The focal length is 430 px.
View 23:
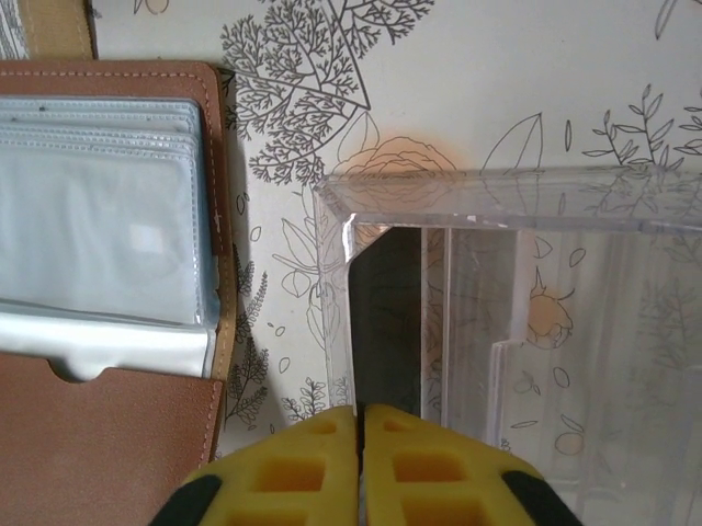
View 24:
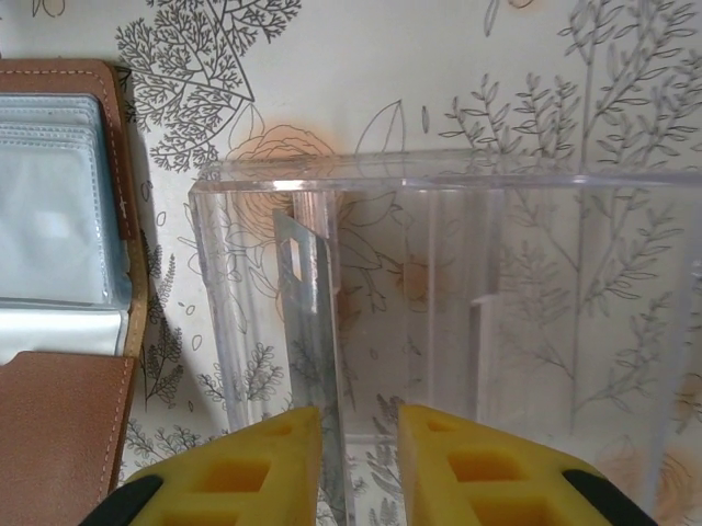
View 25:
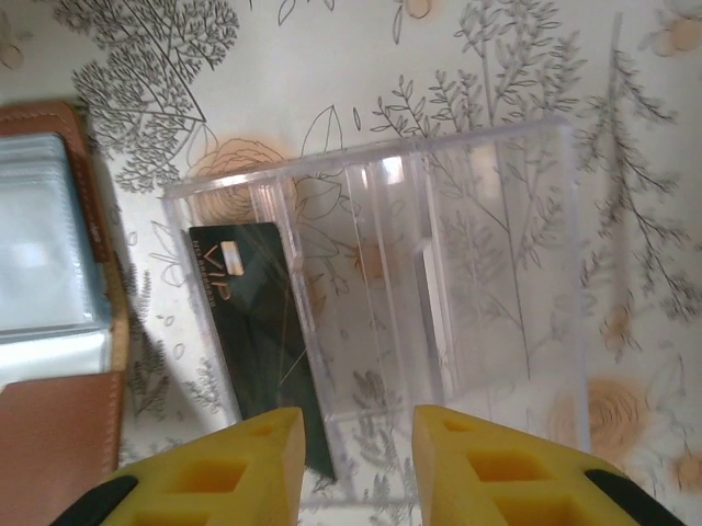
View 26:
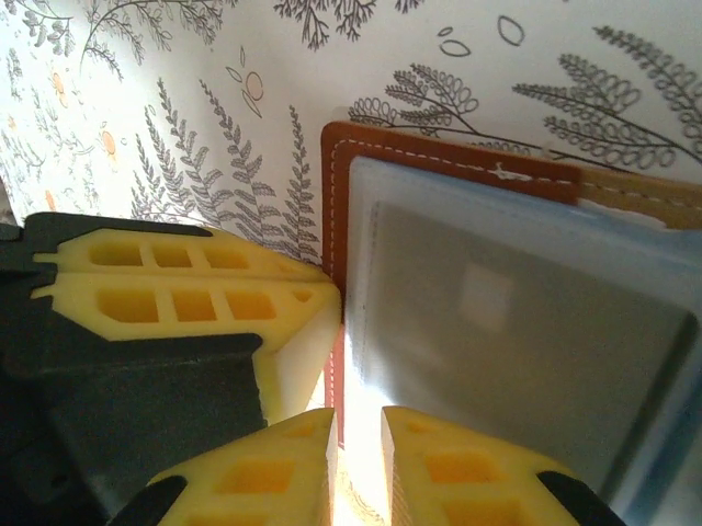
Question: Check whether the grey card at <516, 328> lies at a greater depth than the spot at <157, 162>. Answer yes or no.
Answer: no

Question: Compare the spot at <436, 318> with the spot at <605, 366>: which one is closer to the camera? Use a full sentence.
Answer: Of the spot at <436, 318> and the spot at <605, 366>, nearest the camera position is the spot at <605, 366>.

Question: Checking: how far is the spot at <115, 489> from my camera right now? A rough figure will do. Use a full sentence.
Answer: Measured from the camera, the spot at <115, 489> is 8 cm away.

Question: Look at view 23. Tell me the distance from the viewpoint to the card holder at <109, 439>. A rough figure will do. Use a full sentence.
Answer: The card holder at <109, 439> lies at roughly 14 cm from the camera.

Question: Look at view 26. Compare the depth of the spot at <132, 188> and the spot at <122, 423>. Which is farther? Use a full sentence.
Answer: Of the two, the spot at <132, 188> and the spot at <122, 423>, the farther is the spot at <132, 188>.

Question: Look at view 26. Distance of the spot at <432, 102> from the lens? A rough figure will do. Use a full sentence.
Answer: From where the picture was taken, the spot at <432, 102> is about 8 cm away.

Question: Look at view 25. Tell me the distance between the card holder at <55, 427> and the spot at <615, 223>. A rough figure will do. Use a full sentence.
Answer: The direct distance between the card holder at <55, 427> and the spot at <615, 223> works out to 22 cm.

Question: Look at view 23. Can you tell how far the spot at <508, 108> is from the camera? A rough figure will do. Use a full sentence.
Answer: The depth at the spot at <508, 108> is 11 cm.

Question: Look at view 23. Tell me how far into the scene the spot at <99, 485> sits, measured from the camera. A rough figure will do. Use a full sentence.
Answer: The distance from the camera to the spot at <99, 485> comes out to 14 cm.

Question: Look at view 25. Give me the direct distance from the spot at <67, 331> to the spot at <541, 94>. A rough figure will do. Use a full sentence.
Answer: The actual distance between the spot at <67, 331> and the spot at <541, 94> is close to 19 cm.

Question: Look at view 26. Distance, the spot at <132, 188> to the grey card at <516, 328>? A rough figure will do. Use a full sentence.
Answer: Measured in 3D, the distance from the spot at <132, 188> to the grey card at <516, 328> is 19 cm.

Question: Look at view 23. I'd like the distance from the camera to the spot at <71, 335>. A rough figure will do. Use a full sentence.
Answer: Relative to the camera, the spot at <71, 335> sits at a depth of 15 cm.

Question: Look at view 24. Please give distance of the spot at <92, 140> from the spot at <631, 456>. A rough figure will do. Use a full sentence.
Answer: Taking depth into account, the spot at <92, 140> and the spot at <631, 456> are 22 cm apart.

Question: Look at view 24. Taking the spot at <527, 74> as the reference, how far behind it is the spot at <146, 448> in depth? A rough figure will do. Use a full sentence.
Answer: The difference in camera distance, the spot at <146, 448> minus the spot at <527, 74>, is 5 cm.

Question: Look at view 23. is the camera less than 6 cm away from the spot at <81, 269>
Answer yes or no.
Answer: no

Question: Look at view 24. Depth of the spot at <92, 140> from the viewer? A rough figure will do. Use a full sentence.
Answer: The spot at <92, 140> has a depth from the camera of 13 cm.

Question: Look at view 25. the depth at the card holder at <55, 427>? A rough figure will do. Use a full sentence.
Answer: Relative to the camera, the card holder at <55, 427> sits at a depth of 15 cm.

